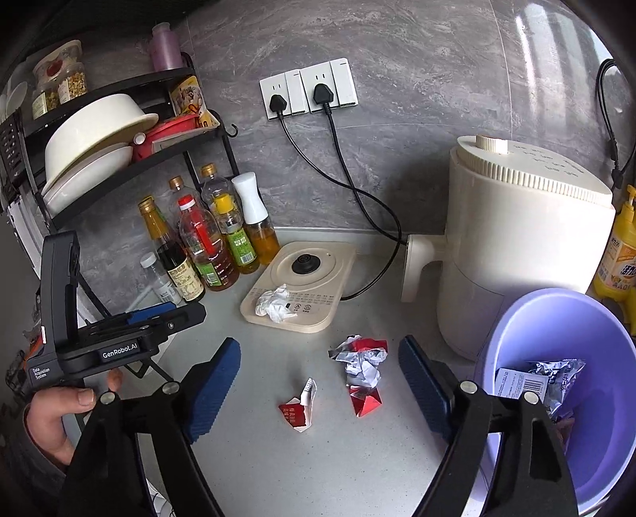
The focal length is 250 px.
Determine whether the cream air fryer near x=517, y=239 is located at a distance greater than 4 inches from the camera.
yes
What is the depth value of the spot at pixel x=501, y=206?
15.1 centimeters
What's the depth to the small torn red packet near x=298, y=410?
27.0 centimeters
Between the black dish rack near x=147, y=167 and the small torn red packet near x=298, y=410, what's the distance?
42.2 centimeters
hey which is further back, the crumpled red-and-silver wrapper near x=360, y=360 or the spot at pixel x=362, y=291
the spot at pixel x=362, y=291
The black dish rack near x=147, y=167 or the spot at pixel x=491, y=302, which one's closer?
the spot at pixel x=491, y=302
